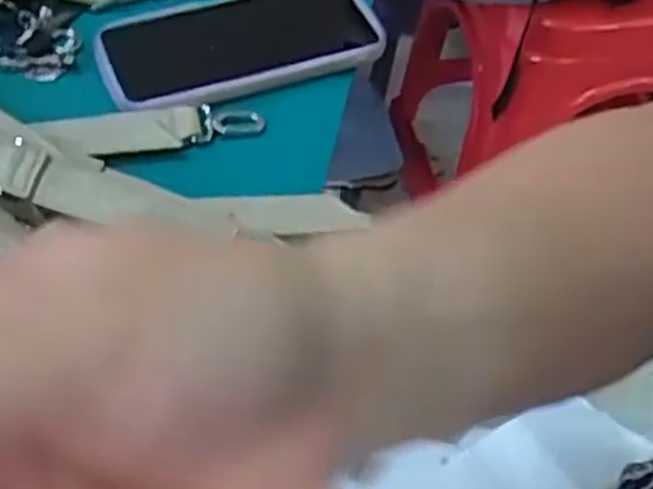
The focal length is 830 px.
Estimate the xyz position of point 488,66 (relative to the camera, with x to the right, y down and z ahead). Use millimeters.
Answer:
(208, -230, 1094)

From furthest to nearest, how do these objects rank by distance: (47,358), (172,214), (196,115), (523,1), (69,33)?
(523,1), (69,33), (196,115), (172,214), (47,358)

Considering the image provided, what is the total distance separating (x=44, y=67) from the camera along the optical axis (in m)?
0.51

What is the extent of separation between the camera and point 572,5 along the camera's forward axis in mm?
966

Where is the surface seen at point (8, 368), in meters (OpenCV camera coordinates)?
(-0.044, 0.017, 0.114)

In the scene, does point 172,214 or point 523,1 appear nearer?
point 172,214

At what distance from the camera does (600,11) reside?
966mm

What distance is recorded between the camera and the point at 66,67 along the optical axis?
514mm

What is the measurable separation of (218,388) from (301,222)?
0.30 meters

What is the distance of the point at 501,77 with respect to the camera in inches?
42.39

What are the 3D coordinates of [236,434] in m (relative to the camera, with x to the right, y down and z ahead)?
(-0.016, 0.033, 0.143)

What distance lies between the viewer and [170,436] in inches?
5.13

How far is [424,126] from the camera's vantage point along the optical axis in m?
1.67

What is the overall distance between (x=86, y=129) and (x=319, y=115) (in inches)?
5.39

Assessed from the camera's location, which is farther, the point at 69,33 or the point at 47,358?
the point at 69,33

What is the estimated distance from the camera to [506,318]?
0.692ft

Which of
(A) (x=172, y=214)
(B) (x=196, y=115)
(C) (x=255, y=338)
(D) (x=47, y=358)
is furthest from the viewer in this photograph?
(B) (x=196, y=115)

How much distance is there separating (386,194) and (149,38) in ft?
2.58

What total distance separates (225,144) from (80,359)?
1.209 ft

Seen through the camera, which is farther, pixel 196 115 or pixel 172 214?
pixel 196 115

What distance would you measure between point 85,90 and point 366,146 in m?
0.71

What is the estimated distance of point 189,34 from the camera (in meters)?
0.53

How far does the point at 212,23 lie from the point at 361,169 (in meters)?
0.70
